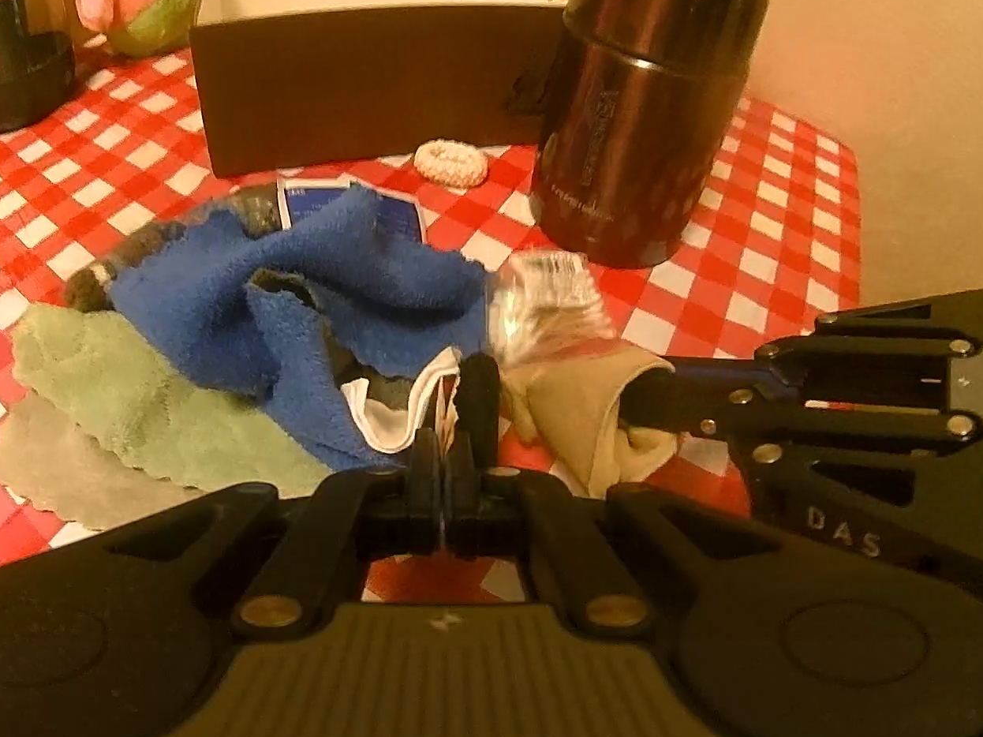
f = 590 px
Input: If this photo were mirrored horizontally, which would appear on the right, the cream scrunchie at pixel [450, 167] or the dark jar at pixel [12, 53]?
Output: The dark jar
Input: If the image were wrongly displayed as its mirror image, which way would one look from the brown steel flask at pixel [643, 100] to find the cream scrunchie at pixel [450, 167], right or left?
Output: Right
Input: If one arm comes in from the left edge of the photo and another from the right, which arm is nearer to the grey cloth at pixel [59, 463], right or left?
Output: Left
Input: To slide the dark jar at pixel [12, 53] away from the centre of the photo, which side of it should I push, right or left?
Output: Right
